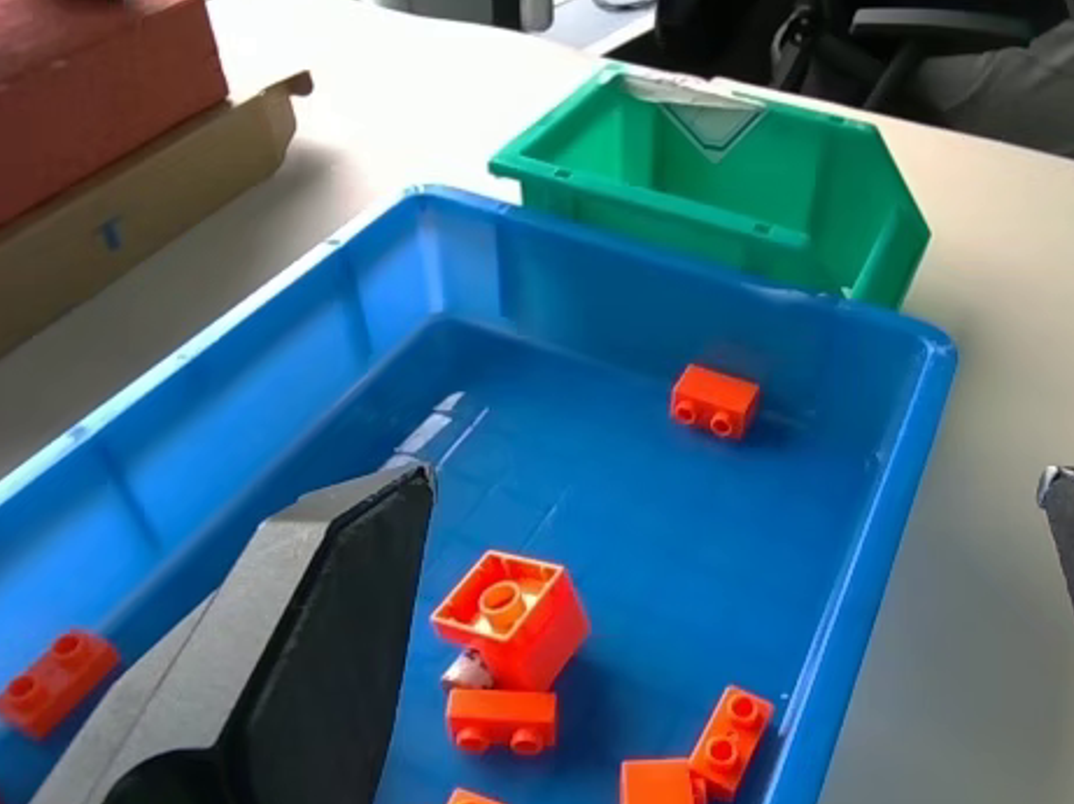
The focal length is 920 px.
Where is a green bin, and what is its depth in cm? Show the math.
Pixel: (702, 178)
Edge pixels: (534, 123), (927, 232)
Apparent size = √((927 - 534)² + (232 - 123)²) = 408 px
Real size ≈ 18.3 cm
Depth = focal length · real size / apparent size = 920 · 18.3 / 408 = 41.3 cm
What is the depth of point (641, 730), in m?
0.264
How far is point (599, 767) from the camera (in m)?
0.255
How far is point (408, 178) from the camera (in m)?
0.504
